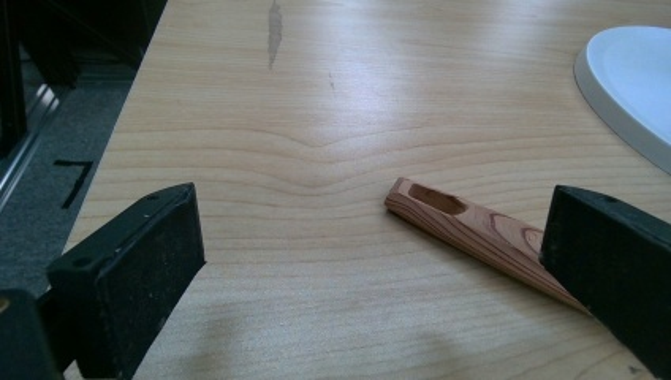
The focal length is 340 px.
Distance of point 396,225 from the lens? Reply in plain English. Seen from the camera, point 396,225 lies at a depth of 140 mm.
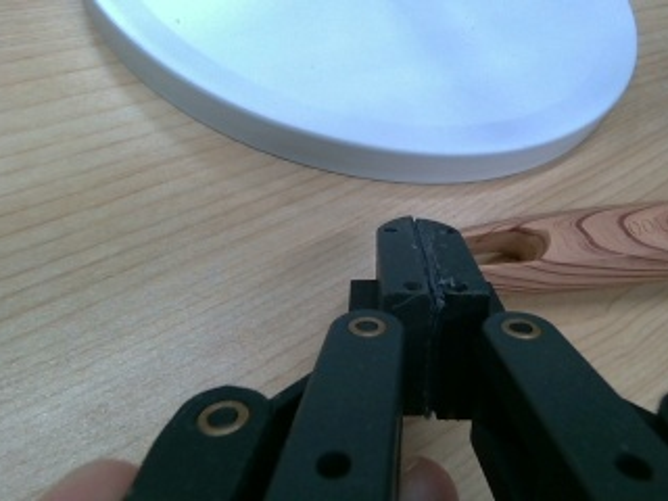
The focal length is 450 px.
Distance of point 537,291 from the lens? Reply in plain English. Seen from the camera, point 537,291 lies at a depth of 108 mm.
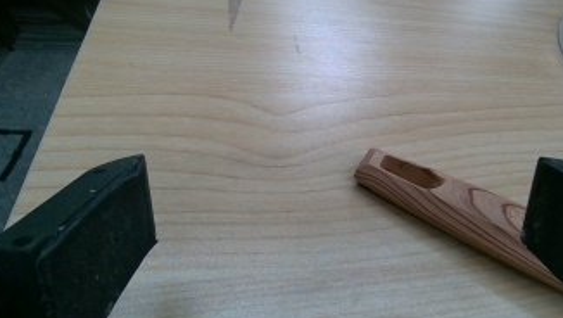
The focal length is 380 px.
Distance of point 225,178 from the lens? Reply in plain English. Seen from the camera, point 225,178 lies at a depth of 141 mm.
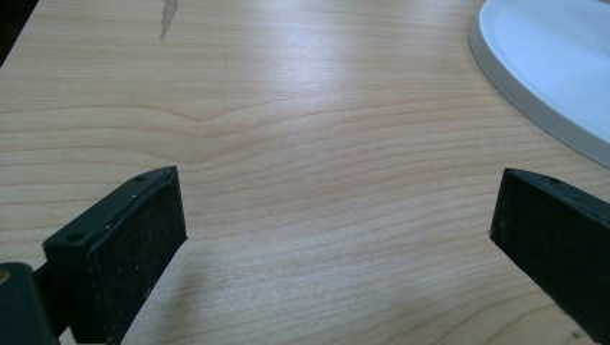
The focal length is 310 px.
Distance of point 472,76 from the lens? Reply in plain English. Seen from the camera, point 472,76 lies at a depth of 198 mm.
